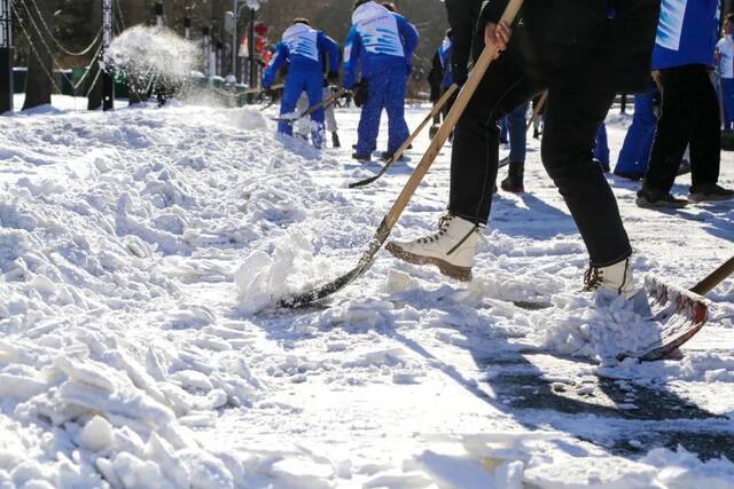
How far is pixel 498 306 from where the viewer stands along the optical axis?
3.67 metres

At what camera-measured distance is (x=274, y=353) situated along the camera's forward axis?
303cm

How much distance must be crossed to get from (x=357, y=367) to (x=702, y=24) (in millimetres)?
4798

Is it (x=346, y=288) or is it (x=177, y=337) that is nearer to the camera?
(x=177, y=337)

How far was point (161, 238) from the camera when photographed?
16.3 feet

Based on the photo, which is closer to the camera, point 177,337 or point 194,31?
point 177,337

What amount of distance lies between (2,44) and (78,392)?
34.0 ft

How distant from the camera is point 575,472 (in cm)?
204

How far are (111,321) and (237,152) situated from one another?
604cm

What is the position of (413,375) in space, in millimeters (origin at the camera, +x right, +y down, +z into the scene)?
(129, 364, 2840)

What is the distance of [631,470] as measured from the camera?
2045 millimetres

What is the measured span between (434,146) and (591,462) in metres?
1.94

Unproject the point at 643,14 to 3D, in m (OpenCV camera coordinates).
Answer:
(0.92, -0.77, 3.39)

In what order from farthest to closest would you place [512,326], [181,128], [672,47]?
[181,128] → [672,47] → [512,326]

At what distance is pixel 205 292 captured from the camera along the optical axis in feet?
13.2

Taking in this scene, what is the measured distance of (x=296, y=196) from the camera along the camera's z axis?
257 inches

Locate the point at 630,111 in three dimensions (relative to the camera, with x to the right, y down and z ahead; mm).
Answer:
(7610, -3846, 29500)

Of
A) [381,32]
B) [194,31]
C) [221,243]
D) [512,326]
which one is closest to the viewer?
[512,326]

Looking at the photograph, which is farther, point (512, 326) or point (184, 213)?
point (184, 213)

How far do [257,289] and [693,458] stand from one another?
1.89 m

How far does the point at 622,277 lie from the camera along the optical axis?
11.5 ft

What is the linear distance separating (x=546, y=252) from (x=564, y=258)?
251mm

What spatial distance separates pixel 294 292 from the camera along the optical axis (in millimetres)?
3697
